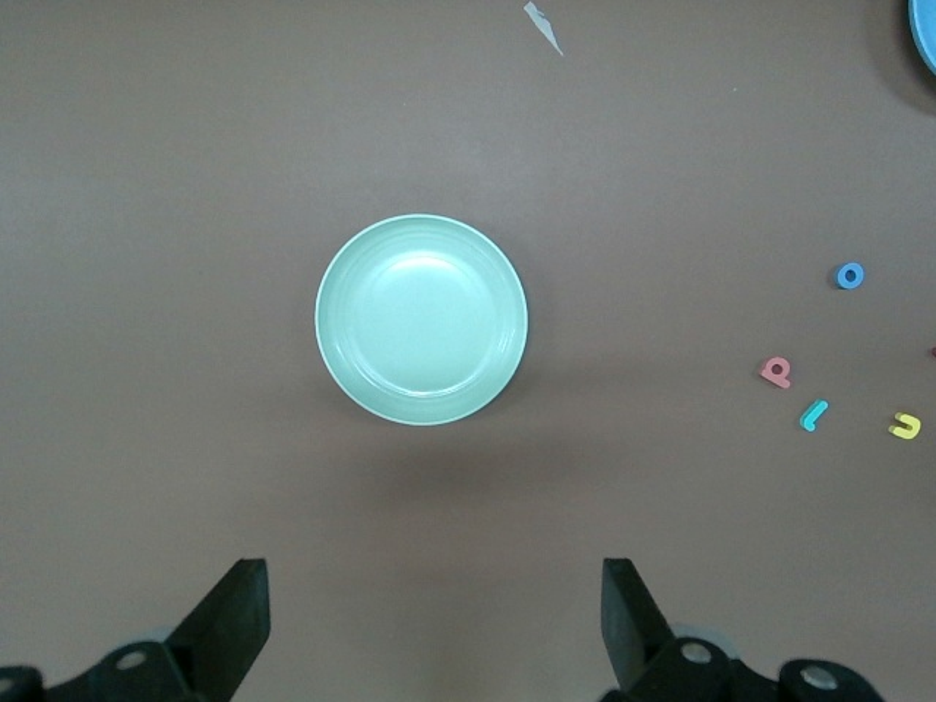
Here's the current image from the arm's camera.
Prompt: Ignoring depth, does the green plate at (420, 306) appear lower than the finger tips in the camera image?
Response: no

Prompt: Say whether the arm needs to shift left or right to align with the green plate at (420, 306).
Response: left

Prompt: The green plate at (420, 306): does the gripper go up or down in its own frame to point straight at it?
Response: up

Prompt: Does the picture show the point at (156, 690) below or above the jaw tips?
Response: below

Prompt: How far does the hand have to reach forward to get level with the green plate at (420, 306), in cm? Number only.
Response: 38.8

